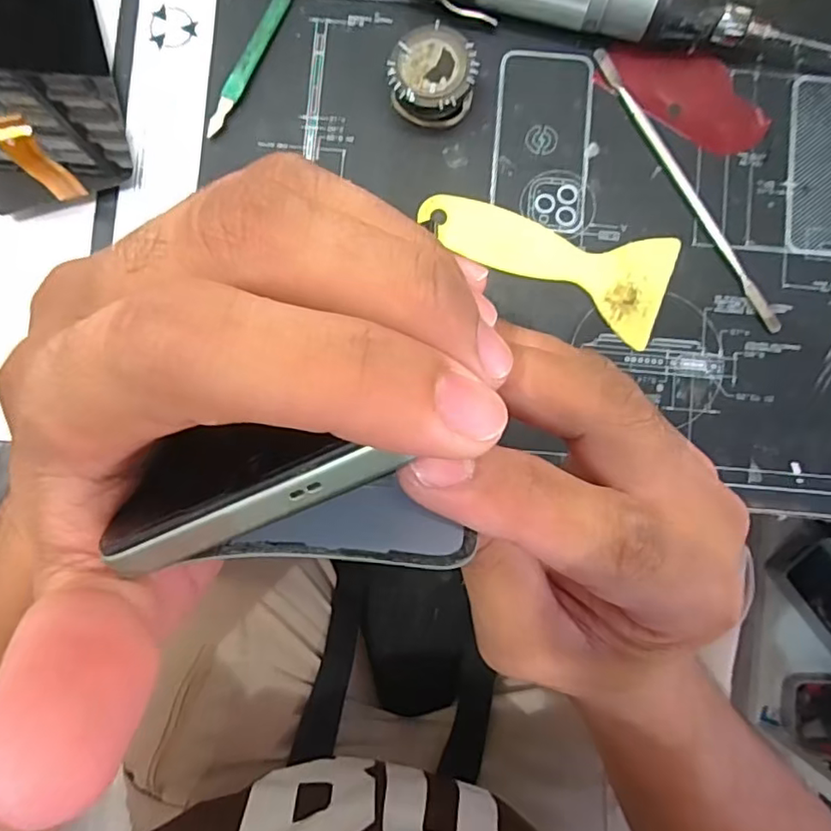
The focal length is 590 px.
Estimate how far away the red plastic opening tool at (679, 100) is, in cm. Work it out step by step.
Edge pixels: (615, 46), (763, 139)
True size parallel to the image plane ≈ 8.6 cm
Apparent size = √((763 − 615)² + (139 − 46)²) = 175 px
Distance from the camera = focal length × true size ÷ apparent size = 590 × 8.6 ÷ 175 = 29.0 cm
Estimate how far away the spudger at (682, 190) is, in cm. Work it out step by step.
Edge pixels: (596, 50), (777, 333)
True size parallel to the image plane ≈ 16.3 cm
Apparent size = √((777 − 596)² + (333 − 50)²) = 336 px
Distance from the camera = focal length × true size ÷ apparent size = 590 × 16.3 ÷ 336 = 28.6 cm
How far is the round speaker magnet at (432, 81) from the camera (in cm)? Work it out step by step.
Edge pixels: (436, 20), (436, 128)
True size parallel to the image plane ≈ 5.1 cm
Apparent size = 128 − 20 = 108 px
Distance from the camera = focal length × true size ÷ apparent size = 590 × 5.1 ÷ 108 = 27.9 cm
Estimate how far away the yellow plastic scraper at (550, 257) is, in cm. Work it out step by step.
Edge pixels: (417, 212), (663, 299)
True size parallel to the image plane ≈ 12.7 cm
Apparent size = √((663 − 417)² + (299 − 212)²) = 261 px
Distance from the camera = focal length × true size ÷ apparent size = 590 × 12.7 ÷ 261 = 28.7 cm
